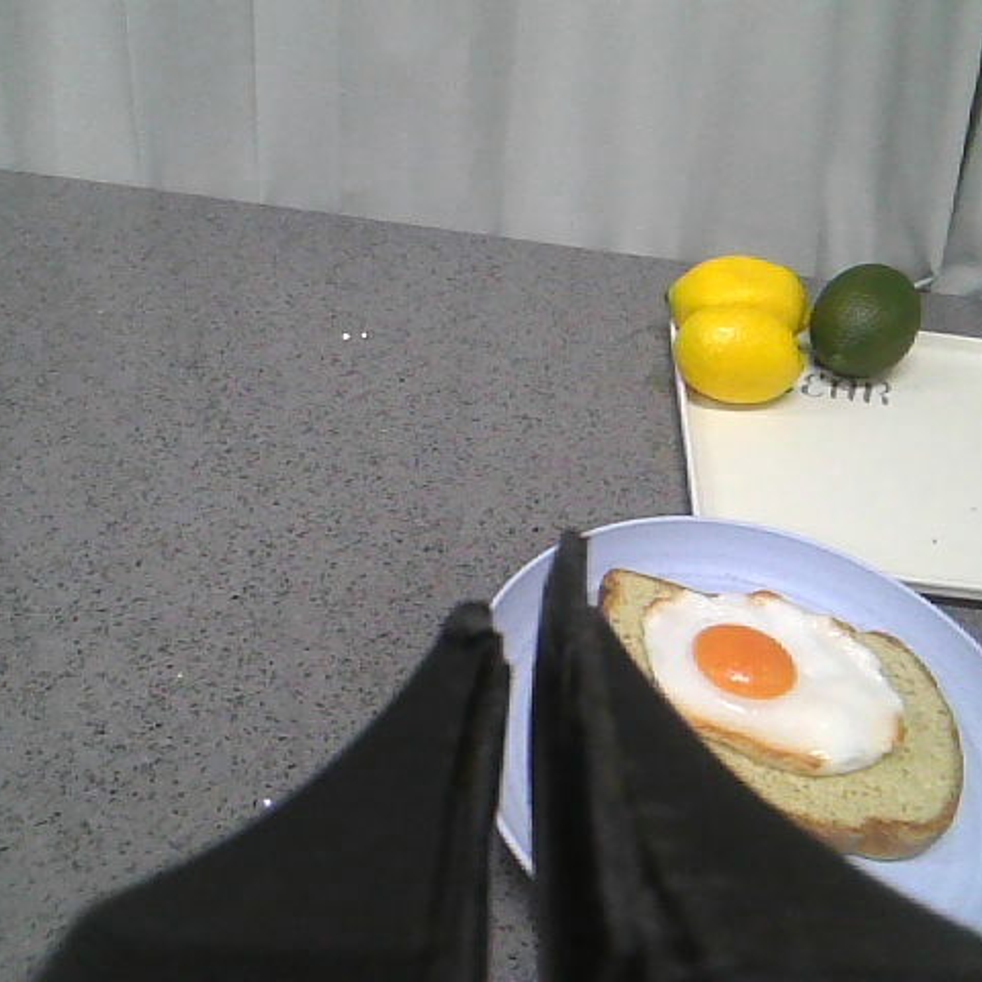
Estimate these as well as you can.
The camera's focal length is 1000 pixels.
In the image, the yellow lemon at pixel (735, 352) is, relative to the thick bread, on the left.
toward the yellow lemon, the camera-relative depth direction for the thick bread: farther
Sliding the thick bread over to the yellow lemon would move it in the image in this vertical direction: up.
